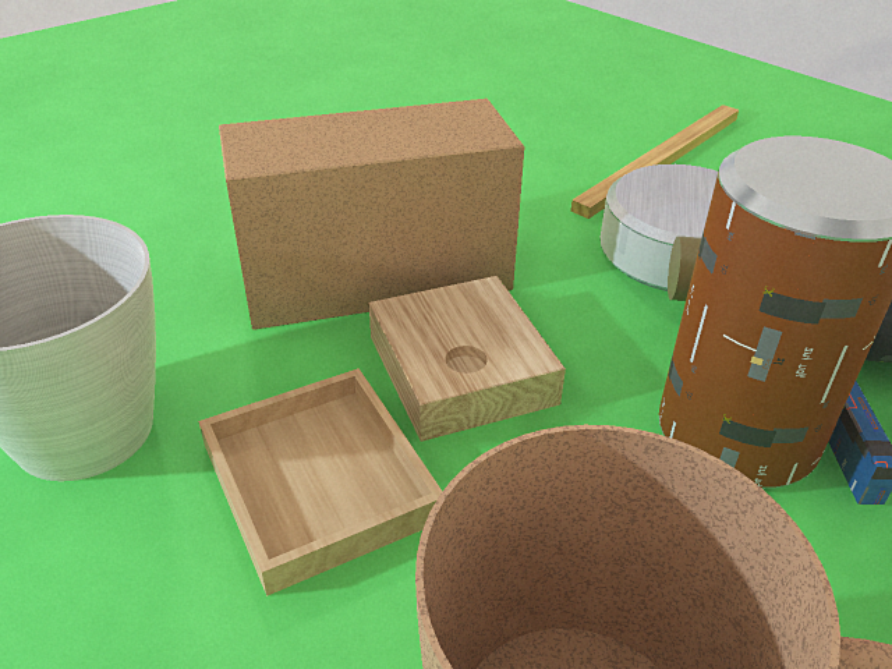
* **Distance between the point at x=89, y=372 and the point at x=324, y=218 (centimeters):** 12.7
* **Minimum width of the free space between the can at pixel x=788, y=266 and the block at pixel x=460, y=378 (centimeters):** 4.1
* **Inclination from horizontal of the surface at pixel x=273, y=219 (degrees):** 90
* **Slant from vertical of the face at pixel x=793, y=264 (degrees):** 0
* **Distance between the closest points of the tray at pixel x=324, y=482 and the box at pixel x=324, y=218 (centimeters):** 5.5
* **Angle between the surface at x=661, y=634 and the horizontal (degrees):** 82
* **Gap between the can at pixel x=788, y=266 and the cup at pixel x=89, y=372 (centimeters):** 19.9
